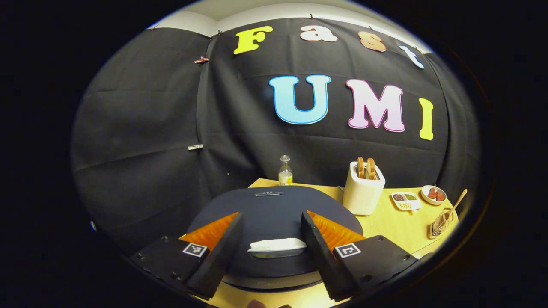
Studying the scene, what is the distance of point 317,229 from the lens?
10.5 cm

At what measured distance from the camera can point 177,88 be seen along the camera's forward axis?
0.567 meters

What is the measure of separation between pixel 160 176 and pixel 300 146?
787mm

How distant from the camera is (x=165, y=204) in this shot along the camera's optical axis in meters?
0.531

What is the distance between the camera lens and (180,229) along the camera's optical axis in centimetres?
57.0

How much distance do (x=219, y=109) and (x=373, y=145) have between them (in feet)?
3.092

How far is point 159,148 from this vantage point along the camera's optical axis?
526 mm

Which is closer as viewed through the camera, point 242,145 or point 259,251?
point 259,251

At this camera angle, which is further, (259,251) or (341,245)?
(259,251)

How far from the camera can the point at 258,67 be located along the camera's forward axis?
0.661 metres

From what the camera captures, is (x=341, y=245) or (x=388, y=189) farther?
(x=388, y=189)

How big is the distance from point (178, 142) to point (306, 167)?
0.756 meters

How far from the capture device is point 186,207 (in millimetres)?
662

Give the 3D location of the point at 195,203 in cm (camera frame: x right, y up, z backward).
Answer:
(-53.1, -34.6, -73.2)

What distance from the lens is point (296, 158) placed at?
0.743 m

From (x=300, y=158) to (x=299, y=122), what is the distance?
214mm

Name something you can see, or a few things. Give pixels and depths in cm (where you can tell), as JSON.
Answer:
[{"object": "white button", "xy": [277, 244], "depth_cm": 11.0}, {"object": "rice cooker", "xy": [274, 205]}]

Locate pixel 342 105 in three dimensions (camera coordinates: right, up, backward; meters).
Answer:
(0.328, 0.294, -0.597)
